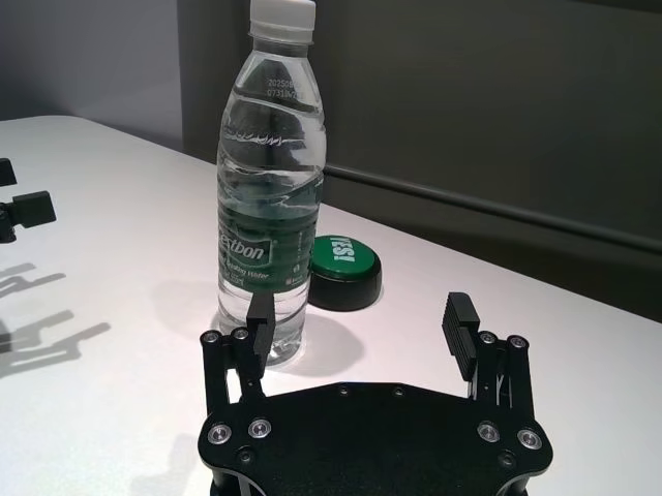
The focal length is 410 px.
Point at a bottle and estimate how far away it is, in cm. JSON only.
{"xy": [272, 145], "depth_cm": 20.8}
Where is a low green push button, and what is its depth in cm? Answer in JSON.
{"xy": [345, 269], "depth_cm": 35.3}
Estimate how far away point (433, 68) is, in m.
0.834
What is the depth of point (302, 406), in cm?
10.9
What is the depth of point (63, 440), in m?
0.228
